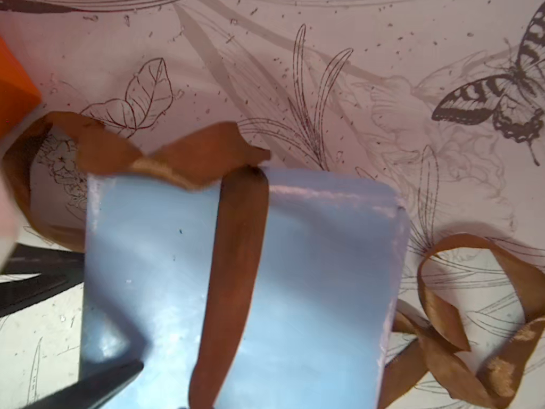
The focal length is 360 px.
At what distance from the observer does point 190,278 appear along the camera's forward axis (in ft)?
0.474

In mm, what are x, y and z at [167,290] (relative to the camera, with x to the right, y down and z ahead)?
(-44, 34, 144)

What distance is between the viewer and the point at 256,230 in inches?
5.36

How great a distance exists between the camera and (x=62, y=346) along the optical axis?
0.217 metres

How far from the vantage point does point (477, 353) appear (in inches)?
10.07

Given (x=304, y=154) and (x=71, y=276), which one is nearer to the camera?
(x=71, y=276)

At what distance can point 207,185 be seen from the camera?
0.457 feet

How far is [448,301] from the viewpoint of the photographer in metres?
0.251

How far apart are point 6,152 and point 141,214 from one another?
13.9cm

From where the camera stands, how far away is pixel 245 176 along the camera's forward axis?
0.462 feet

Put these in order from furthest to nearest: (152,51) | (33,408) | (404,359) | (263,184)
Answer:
1. (404,359)
2. (152,51)
3. (263,184)
4. (33,408)

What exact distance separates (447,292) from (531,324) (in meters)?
0.050

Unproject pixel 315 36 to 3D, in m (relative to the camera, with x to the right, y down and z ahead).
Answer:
(0.023, -0.092, 0.230)

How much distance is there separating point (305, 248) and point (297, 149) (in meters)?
0.097

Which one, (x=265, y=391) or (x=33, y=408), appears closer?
(x=33, y=408)

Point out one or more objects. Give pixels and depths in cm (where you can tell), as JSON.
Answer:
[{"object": "blue box", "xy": [311, 333], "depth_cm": 15.0}, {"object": "brown ribbon", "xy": [236, 267]}]

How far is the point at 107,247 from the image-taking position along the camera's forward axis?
5.50 inches

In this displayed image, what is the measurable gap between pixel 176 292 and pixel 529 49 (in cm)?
23.8
